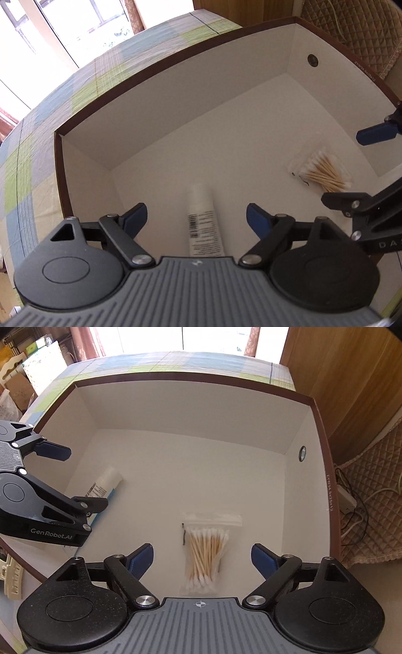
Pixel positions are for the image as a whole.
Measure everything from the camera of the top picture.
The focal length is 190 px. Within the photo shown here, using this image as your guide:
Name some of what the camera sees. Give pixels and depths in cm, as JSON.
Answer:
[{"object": "barcode", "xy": [193, 226], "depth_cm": 18.9}]

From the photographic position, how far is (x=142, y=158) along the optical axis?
25.5cm

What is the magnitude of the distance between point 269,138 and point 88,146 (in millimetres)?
230

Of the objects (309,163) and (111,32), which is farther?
(111,32)

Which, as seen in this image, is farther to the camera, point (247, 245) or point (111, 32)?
point (111, 32)

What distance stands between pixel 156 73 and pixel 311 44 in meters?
0.219

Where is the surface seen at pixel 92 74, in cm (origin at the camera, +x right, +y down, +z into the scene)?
(-25.7, -21.0, 37.1)

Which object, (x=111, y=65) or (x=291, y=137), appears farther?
(x=111, y=65)

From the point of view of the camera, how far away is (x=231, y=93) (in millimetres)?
261

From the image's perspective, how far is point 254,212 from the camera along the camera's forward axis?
0.125 meters

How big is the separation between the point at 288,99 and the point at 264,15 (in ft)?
1.879

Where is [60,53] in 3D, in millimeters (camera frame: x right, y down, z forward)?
(-1070, -836, 982)

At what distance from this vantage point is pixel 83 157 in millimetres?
190

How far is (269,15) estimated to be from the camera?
0.547m

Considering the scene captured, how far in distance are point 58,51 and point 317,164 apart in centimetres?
167.6

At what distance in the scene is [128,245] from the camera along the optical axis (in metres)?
0.069

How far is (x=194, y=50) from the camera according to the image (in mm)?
172

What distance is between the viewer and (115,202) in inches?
8.43
